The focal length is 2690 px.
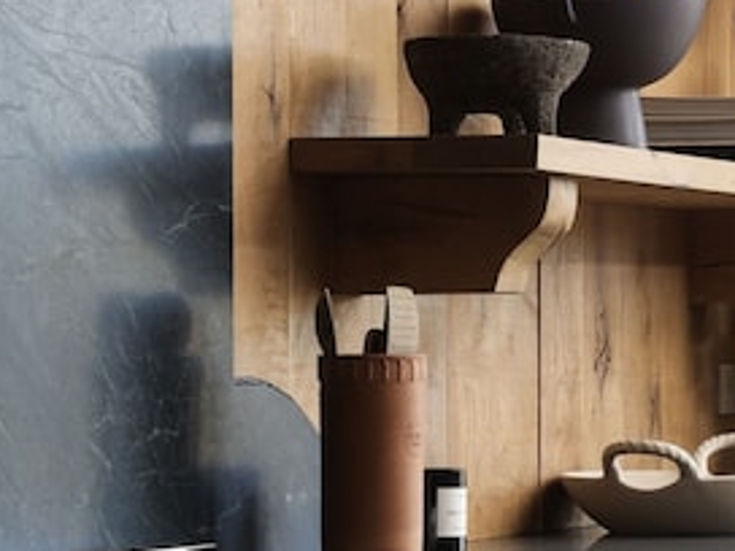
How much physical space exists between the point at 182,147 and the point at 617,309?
3.27 feet

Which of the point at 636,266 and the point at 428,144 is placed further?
the point at 636,266

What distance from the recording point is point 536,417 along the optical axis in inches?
129

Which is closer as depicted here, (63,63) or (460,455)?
(63,63)

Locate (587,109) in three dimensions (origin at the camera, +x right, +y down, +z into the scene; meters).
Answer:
(0.25, -0.19, 3.01)

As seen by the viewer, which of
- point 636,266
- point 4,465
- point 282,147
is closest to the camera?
point 4,465

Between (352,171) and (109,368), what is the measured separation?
39 centimetres

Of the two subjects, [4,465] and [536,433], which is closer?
[4,465]

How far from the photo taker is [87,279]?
2520mm

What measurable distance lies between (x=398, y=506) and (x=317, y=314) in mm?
218

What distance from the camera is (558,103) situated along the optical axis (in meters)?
2.91

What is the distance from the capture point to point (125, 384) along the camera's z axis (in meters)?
2.57

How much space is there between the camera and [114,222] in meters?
2.56

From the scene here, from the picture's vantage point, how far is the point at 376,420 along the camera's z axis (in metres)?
2.64

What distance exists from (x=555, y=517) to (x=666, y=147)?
1.55 feet

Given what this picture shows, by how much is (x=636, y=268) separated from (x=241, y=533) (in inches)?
39.7

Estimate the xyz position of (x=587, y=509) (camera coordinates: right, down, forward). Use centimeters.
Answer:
(26, 28, 320)

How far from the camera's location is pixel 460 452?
3.13 metres

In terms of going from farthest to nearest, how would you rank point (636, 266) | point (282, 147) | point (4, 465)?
point (636, 266) > point (282, 147) > point (4, 465)

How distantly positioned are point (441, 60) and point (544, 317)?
58cm

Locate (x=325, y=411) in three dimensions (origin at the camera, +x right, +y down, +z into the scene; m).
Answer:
(-0.04, 0.13, 2.66)

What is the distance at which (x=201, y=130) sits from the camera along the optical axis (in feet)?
8.81

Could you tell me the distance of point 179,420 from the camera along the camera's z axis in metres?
2.64
